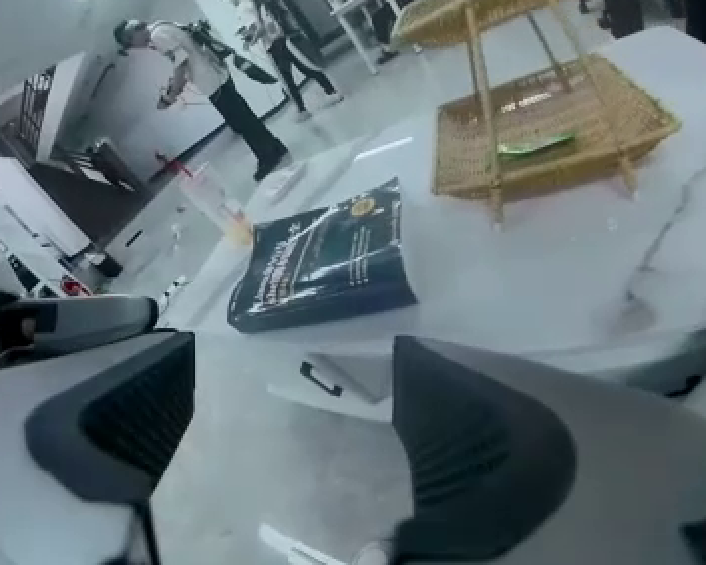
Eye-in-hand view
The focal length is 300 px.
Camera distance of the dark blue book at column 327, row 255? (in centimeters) 37.0 cm.
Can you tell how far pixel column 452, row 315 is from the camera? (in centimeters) 30.2 cm.
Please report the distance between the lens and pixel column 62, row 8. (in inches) 55.0 in.
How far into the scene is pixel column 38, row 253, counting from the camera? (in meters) 2.008 m.
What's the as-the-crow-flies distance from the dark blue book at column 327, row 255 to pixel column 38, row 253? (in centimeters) 342.6 cm.
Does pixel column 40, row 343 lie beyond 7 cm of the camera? Yep.
